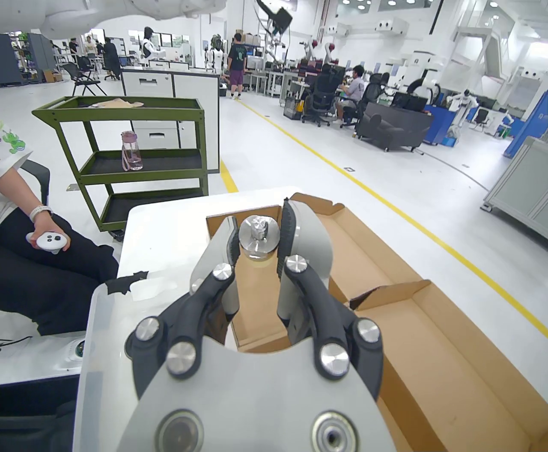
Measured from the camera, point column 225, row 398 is 49 millimetres away.
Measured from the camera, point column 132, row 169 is 1171 millimetres away.
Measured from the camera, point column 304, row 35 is 5313 millimetres away.
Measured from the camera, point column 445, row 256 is 1372 millimetres away.
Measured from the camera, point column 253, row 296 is 432 millimetres away.
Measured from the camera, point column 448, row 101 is 3537 millimetres away.
